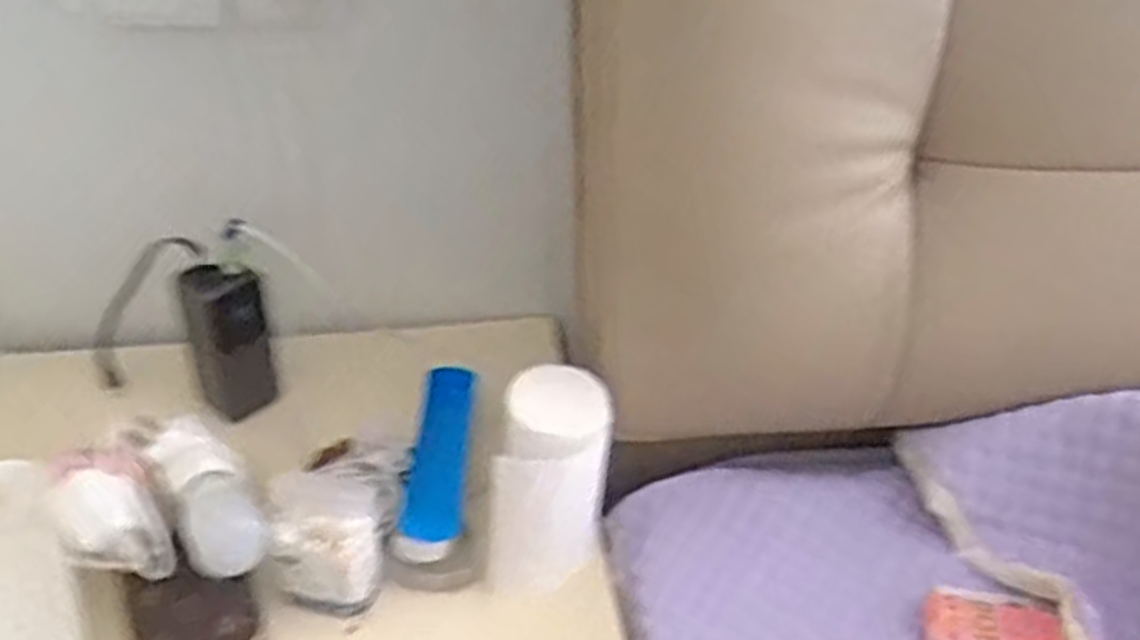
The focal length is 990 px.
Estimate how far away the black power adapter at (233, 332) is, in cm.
80.2
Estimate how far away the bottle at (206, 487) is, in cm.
67.6
